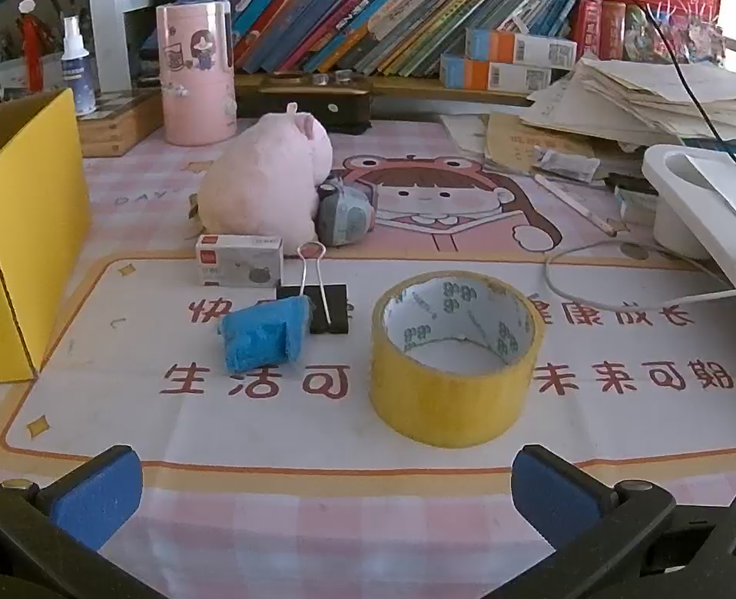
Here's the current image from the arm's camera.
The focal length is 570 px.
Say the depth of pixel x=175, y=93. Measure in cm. About 57.9 cm.
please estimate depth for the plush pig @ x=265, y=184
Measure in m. I'd say 0.359 m.
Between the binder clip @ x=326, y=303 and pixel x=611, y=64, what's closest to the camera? That would be the binder clip @ x=326, y=303.
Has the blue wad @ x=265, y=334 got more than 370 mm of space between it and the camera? no
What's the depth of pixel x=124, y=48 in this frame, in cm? Roughly 66.2 cm from the viewpoint.
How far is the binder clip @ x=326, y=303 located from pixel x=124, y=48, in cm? 56.1 cm
